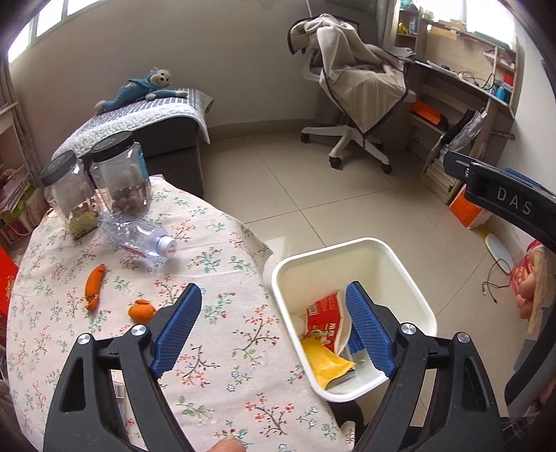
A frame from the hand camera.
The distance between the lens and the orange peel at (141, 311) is 0.224 meters.
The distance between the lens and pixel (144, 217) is 0.360 meters.
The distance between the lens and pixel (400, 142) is 1.282 meters.
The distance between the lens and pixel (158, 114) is 0.490 meters.
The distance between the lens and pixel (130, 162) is 0.302 meters.
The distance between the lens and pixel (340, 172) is 1.003 meters.
